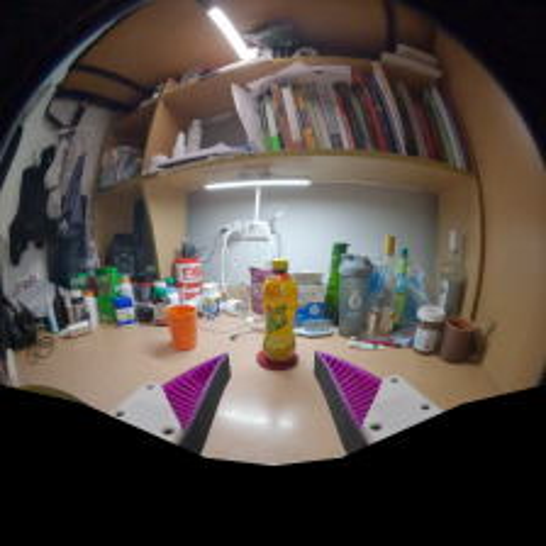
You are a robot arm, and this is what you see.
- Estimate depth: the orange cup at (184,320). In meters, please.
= 0.432
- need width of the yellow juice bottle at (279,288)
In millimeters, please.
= 59
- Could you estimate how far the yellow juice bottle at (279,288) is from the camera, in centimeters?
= 37.8
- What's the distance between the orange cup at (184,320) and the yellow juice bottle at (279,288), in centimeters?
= 22.8
